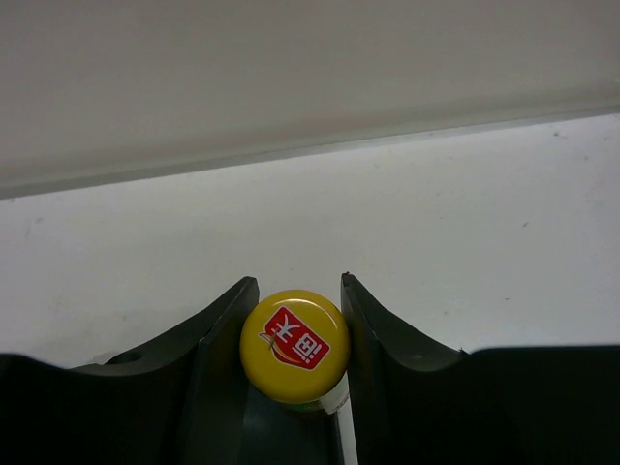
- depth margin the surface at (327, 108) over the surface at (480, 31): 88 mm
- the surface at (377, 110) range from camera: 484 mm
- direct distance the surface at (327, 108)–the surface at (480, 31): 186 mm
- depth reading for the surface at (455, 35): 393 mm
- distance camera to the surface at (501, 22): 383 mm
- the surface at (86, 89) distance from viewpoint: 434 mm
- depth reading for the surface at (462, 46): 405 mm
